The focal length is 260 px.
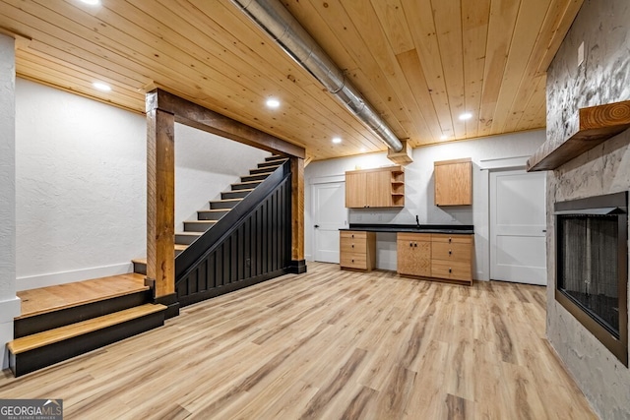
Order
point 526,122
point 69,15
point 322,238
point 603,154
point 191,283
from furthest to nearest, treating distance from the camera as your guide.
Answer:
1. point 322,238
2. point 526,122
3. point 191,283
4. point 69,15
5. point 603,154

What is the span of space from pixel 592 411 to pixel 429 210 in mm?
3942

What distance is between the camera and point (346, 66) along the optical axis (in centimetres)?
248

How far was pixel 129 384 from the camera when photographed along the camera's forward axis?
5.86ft

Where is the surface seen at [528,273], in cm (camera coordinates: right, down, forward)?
(357, 107, 443)

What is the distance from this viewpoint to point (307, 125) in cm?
410

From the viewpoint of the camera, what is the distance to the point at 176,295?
3.10 m

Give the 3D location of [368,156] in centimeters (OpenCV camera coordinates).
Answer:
(121, -120, 599)

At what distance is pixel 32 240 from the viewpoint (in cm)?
280

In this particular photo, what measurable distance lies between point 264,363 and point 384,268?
405cm

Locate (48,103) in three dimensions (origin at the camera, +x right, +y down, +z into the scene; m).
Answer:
(-2.90, -1.16, 2.89)

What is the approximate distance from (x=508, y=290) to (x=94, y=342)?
5.14 meters

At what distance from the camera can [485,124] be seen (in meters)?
4.12

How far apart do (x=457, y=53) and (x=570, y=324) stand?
2.27 metres

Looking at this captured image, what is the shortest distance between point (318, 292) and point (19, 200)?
356 cm

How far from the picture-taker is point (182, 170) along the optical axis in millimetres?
4359

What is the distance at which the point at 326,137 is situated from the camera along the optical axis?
473 cm

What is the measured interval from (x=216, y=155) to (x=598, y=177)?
4917mm

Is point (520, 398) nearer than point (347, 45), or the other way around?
point (520, 398)

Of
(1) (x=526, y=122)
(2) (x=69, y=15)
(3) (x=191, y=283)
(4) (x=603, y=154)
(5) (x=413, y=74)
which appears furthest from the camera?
(1) (x=526, y=122)

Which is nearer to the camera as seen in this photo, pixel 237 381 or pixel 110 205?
pixel 237 381

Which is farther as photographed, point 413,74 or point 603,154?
point 413,74

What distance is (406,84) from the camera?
2795 mm
